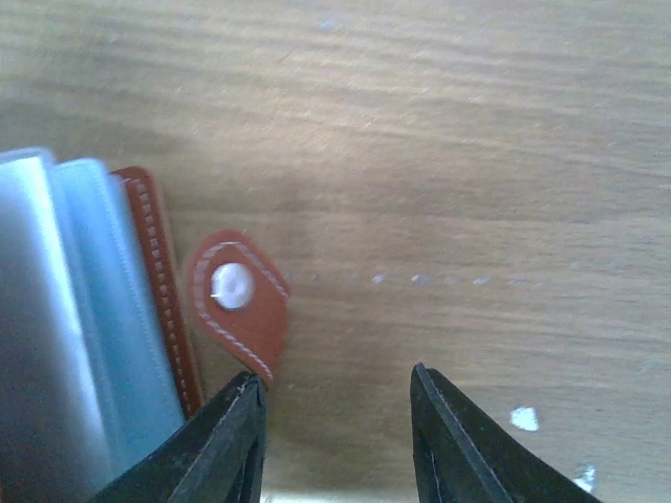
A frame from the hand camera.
**How far is the point at (413, 261) from me, looking through this camera?**
10.5 cm

**How far back from the lens is the point at (594, 294)?**
10.5 cm

**Give me the direct distance from the point at (594, 294) to the point at (207, 201).**
10.3 cm

**How far does the point at (302, 332) lie from the point of view of this shot?**
10.5 cm

**How far away does the point at (455, 348) sit from the point where this was shot?**
10.4 cm

